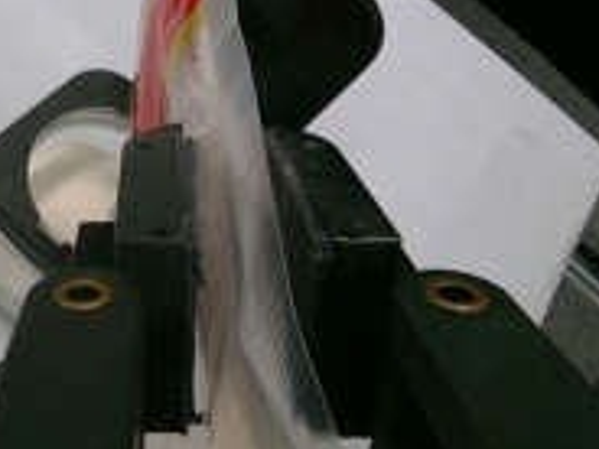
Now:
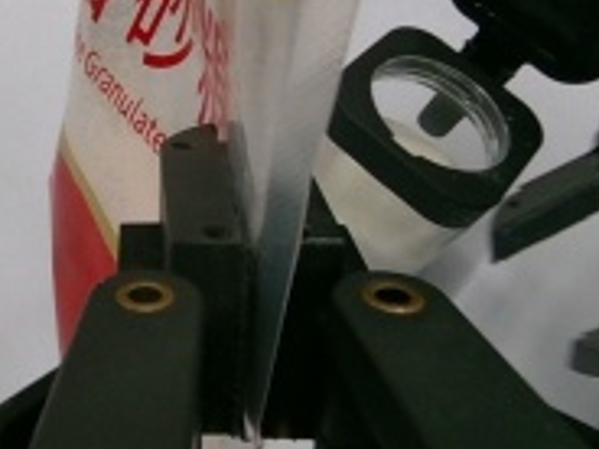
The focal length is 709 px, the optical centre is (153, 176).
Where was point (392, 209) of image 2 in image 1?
hidden
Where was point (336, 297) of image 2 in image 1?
on the gripper
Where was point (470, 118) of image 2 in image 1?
hidden
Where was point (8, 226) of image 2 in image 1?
out of view
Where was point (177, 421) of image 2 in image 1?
on the gripper
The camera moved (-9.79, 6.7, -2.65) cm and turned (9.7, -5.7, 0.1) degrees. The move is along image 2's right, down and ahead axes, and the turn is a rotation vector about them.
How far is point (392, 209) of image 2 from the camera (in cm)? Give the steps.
Match in image 1: hidden, so can't triangulate
Estimated depth: about 26.1 cm
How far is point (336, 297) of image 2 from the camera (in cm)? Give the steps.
Match in image 1: it moves with the camera, so can't triangulate
Estimated depth: about 7.5 cm
